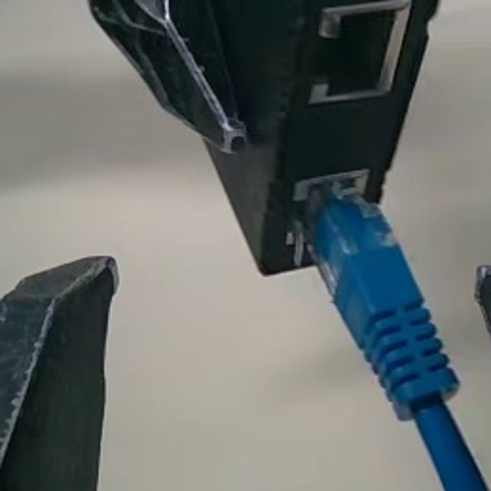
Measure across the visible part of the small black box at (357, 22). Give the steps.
Physical size ≈ 2.9 cm
Opposite edges: (223, 35), (431, 16)
Apparent size = √((431 - 223)² + (35 - 16)²) = 209 px
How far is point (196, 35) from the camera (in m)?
0.108
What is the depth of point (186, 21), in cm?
10.8
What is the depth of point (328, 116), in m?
0.103
